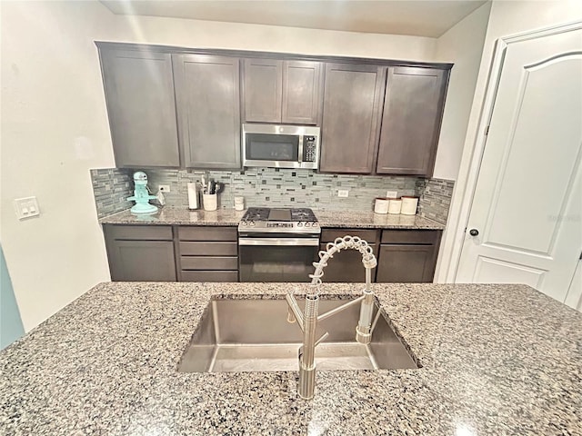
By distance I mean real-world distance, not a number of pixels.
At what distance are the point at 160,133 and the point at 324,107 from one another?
5.09 feet

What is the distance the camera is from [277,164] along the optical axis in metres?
2.37

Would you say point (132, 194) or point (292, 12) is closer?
point (292, 12)

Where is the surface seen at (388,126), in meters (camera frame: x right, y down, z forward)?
(0.95, -0.89, 2.40)

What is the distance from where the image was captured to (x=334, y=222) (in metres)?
2.39

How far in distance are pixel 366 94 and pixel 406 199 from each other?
117cm

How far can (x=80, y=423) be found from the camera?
0.53 meters

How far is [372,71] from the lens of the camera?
7.49ft

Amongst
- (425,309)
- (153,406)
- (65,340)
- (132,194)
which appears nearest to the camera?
(153,406)

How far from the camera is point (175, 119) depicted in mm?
2270

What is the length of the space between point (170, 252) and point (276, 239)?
101cm

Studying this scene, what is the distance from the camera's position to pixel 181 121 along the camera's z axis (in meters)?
2.28

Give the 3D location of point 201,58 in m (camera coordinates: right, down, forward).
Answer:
(-0.79, -1.40, 2.17)

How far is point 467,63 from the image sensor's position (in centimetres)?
209

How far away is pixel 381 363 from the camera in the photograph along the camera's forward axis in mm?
988

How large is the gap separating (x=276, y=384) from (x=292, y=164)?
198 cm

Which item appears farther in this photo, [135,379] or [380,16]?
[380,16]

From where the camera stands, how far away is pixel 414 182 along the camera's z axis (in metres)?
2.81

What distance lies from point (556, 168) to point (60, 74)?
341 centimetres

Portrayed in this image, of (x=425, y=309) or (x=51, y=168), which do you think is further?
(x=51, y=168)

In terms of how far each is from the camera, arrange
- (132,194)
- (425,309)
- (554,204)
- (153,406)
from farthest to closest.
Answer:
1. (132,194)
2. (554,204)
3. (425,309)
4. (153,406)

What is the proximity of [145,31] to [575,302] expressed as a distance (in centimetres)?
405

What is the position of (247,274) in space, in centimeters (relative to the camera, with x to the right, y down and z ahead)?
(-41, 54, 234)
